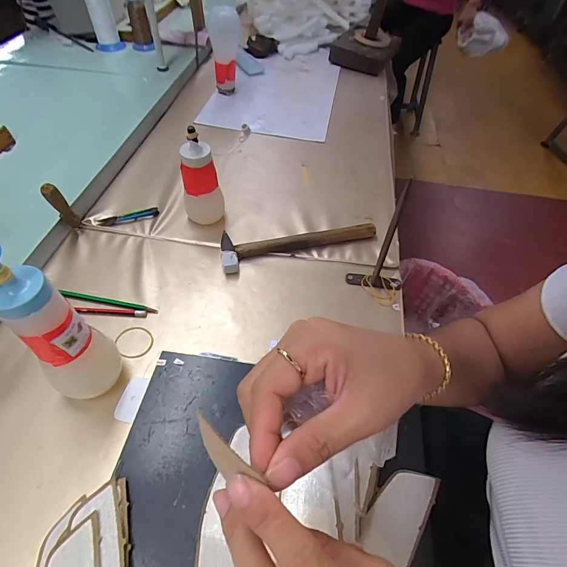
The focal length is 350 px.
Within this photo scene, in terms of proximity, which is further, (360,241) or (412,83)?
(412,83)

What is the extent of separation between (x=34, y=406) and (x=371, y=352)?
1.312ft

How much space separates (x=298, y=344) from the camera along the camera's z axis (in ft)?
0.588

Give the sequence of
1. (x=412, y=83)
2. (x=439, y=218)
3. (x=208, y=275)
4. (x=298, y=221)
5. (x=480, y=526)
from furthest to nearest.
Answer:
(x=412, y=83) > (x=439, y=218) > (x=298, y=221) > (x=208, y=275) > (x=480, y=526)

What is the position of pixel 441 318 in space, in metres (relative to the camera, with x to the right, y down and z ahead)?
(0.490, 0.108, 1.082)

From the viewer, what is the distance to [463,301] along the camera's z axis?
1006mm

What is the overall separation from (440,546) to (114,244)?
1.845ft

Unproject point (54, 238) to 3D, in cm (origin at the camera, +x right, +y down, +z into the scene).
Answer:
(-36.2, -7.1, 55.3)

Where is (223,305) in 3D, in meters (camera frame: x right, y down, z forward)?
(-0.084, 0.030, 0.490)

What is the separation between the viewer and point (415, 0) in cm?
176.3

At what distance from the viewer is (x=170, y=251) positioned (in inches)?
21.65

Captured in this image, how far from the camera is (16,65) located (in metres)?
0.877

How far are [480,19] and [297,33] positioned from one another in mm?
1175

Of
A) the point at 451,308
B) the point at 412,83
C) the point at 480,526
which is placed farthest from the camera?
the point at 412,83

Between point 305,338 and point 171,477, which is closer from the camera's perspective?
point 305,338

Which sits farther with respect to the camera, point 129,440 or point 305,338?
point 129,440

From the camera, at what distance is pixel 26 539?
0.321 m

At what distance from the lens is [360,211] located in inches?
24.96

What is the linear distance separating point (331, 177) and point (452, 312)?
2.030 feet

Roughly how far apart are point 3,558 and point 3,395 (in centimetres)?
16.3

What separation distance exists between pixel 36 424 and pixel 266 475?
1.155 feet

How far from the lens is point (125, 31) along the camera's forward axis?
95.8cm

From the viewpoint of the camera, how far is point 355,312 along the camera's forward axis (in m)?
0.496
